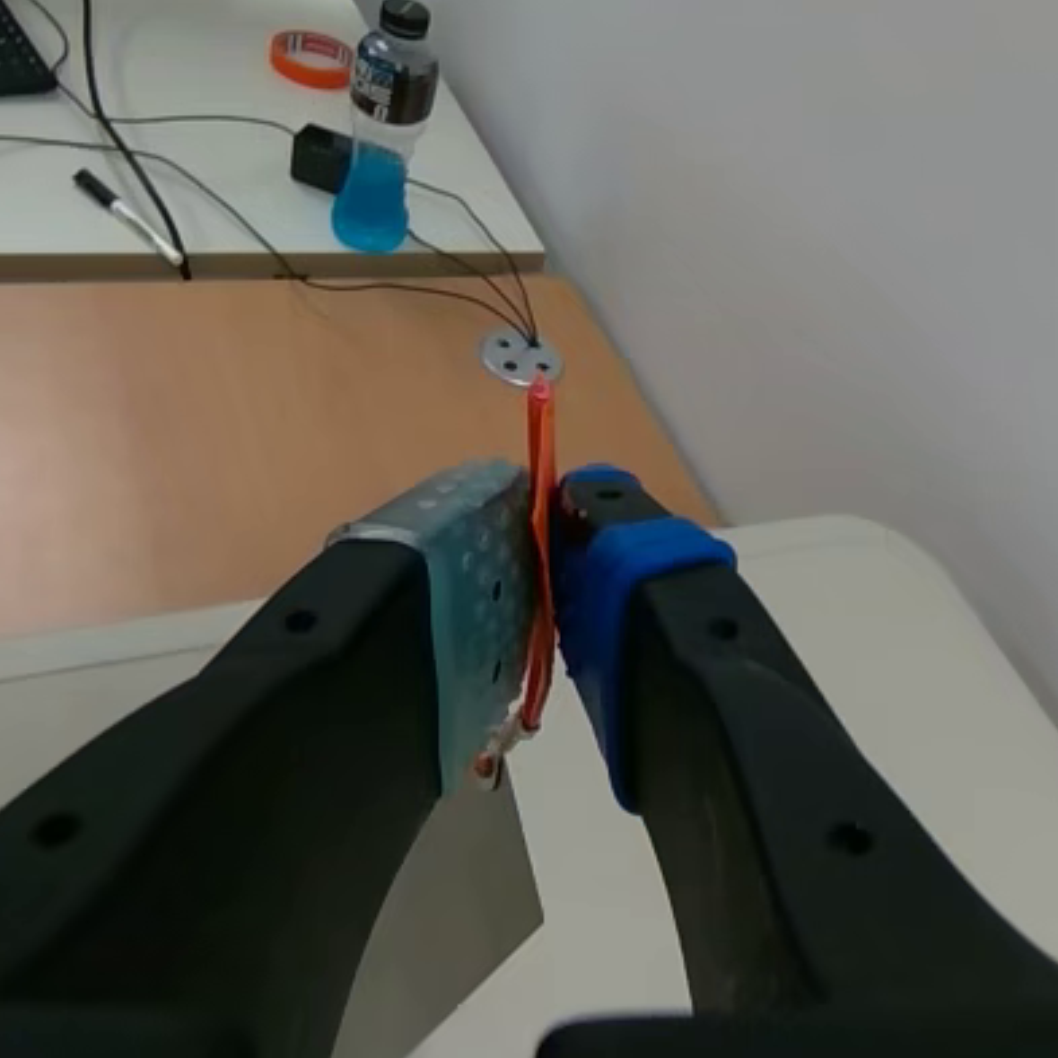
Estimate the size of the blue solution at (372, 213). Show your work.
True size ≈ 9.4 cm
Edges: (360, 250), (392, 153)
Apparent size = sqrt((392 - 360)^2 + (250 - 153)^2) = 102 px
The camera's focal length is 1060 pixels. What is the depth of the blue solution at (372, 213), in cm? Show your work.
Depth = focal length * true size / apparent size = 1060 * 9.4 / 102 = 97.7 cm
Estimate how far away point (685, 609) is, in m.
0.093
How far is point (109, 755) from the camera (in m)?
0.070
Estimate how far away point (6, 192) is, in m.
0.868
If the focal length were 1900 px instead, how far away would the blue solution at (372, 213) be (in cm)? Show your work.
Depth = focal length * true size / apparent size = 1900 * 9.4 / 102 = 175.1 cm
